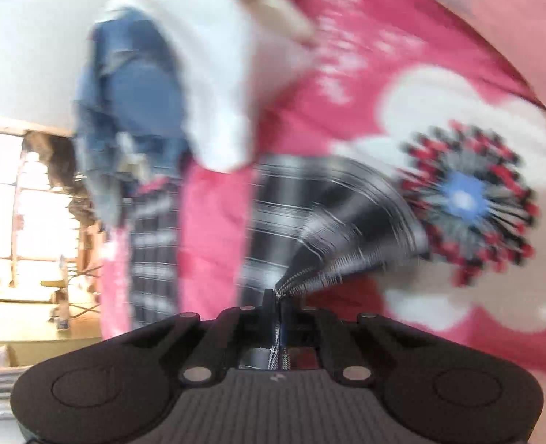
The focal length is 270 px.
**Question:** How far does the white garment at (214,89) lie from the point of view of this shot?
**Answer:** 11 inches

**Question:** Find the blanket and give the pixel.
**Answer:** (426,59)

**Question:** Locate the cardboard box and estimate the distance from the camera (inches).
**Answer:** cardboard box not visible

